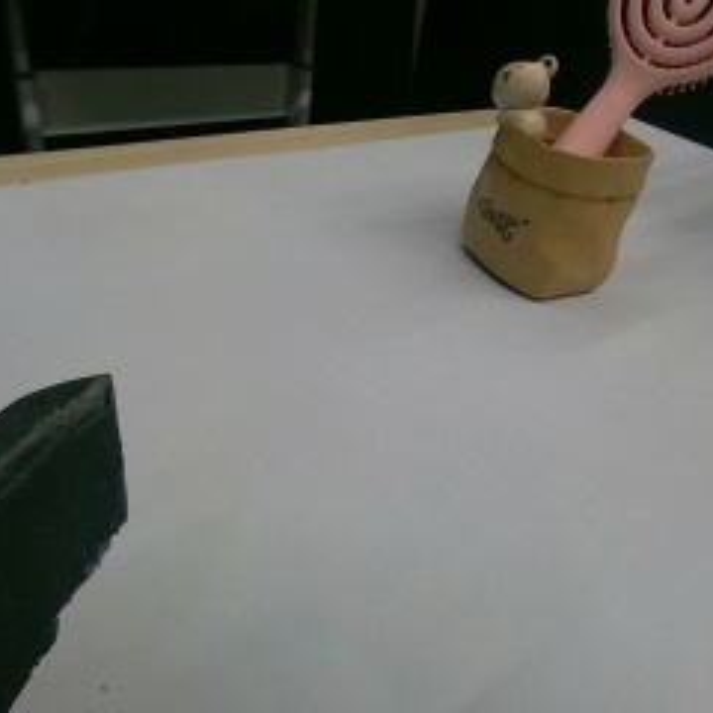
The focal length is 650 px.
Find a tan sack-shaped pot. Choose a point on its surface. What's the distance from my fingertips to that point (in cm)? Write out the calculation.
Where the fingertips would meet: pixel (432, 399), depth ~ 11.4 cm
Tan sack-shaped pot: pixel (551, 206), depth ~ 30.4 cm
Ahead = object depth - fingertip depth = 30.4 - 11.4 = 19.0 cm
Right of the fingertips ~ 7.2 cm
Down from the fingertips ~ -7.8 cm
Straight-line distance = sqrt(ahead**2 + right**2 + down**2) = sqrt(19.0**2 + 7.2**2 + (-7.8)**2) = 21.8 cm
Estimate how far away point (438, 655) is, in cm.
17.4
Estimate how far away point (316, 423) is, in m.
0.238
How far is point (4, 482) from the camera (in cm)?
6.2
